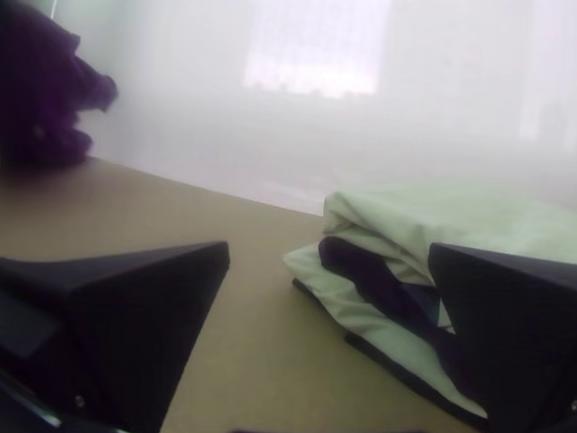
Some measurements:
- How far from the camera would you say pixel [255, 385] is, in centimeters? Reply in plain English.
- Pixel [255, 385] is at a depth of 22.4 centimeters.
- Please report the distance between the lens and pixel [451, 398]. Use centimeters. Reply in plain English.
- In this image, the depth of pixel [451, 398] is roughly 19.3 centimeters.
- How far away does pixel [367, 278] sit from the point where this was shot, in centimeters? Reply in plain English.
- The depth of pixel [367, 278] is 28.5 centimeters.
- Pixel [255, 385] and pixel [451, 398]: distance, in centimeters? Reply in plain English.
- As the crow flies, pixel [255, 385] to pixel [451, 398] is 14.8 centimeters.
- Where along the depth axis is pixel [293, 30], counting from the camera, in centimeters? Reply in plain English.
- The depth of pixel [293, 30] is 59.4 centimeters.
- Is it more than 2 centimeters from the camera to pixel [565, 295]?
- Yes.
